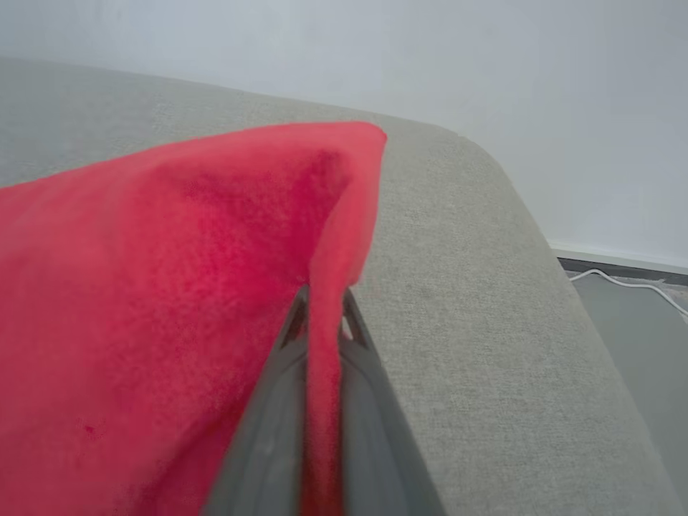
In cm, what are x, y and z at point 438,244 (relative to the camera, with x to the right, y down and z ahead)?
(6.1, -0.9, 23.2)

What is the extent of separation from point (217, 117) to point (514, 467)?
27.5 centimetres

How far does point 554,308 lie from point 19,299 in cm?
28.1

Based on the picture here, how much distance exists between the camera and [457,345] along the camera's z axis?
7.32 inches

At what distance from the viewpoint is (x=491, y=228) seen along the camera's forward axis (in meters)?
0.265

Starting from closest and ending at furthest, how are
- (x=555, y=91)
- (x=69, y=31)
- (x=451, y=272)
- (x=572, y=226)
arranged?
(x=451, y=272) < (x=69, y=31) < (x=555, y=91) < (x=572, y=226)

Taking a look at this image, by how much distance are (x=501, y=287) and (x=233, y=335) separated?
168 millimetres

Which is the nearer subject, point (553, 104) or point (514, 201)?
point (514, 201)

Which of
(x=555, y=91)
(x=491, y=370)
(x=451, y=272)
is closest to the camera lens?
(x=491, y=370)

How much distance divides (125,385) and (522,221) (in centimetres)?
29.1

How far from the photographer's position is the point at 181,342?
14.0cm

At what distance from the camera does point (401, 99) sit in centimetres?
46.7

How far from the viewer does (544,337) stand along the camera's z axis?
0.686 ft

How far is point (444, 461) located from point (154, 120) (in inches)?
10.16

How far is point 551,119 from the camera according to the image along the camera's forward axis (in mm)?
499

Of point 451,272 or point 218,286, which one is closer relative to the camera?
point 218,286

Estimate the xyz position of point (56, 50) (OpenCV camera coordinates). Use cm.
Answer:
(-34.4, -24.9, 39.3)

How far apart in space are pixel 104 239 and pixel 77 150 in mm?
84

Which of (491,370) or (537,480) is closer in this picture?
(537,480)

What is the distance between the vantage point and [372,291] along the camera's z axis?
0.623ft

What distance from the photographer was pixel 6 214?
0.148m

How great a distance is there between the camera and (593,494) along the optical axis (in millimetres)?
154

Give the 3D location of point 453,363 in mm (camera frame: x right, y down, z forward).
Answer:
(55, 53, 178)
